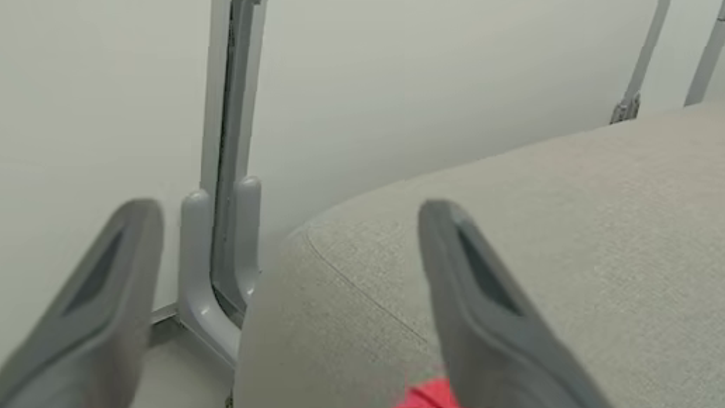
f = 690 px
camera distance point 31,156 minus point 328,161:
-0.33 metres.
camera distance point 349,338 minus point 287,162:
-0.38 metres.
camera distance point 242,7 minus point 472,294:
0.67 metres.
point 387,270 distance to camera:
0.56 metres.
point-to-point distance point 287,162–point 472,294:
0.85 metres.
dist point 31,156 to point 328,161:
0.43 metres.
